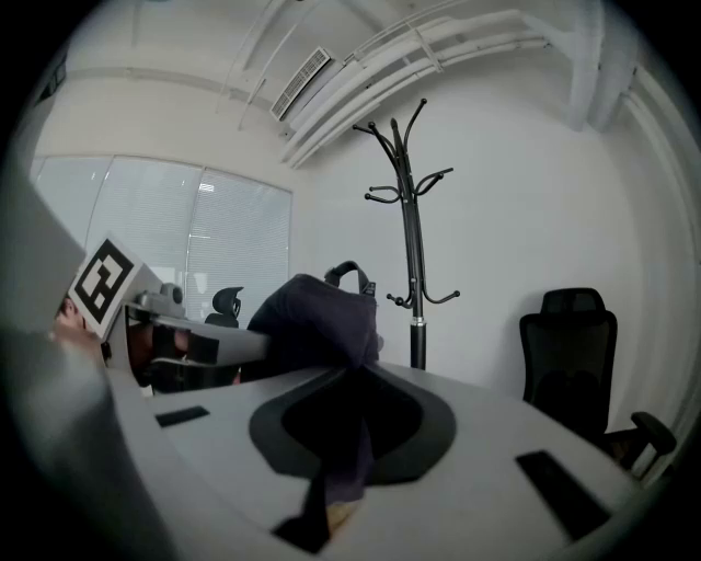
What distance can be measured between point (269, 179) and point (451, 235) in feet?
6.845

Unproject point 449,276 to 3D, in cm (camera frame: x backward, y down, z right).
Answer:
(-94.7, -1.0, 59.5)

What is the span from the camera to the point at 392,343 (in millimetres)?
1220

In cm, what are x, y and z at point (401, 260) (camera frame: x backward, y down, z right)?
(-118.4, -13.3, 34.8)

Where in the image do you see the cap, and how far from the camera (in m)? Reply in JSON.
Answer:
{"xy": [318, 320], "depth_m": 0.111}

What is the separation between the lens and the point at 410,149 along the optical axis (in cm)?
111.0

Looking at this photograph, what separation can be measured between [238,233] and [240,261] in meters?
0.303

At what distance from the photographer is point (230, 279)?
4.907ft

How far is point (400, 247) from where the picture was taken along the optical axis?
47.01 inches

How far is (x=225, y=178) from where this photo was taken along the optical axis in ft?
4.709

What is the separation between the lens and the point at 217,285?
1.413 m

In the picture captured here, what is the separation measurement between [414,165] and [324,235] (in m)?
1.141

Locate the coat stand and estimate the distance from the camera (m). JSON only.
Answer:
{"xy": [410, 240], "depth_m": 0.468}

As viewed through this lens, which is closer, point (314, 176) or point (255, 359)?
point (255, 359)

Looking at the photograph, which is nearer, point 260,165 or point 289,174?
point 260,165

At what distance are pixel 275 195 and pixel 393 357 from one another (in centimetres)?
216.8

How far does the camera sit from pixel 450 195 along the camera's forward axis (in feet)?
3.040

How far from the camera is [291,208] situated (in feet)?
6.305

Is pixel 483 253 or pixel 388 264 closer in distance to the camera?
pixel 483 253
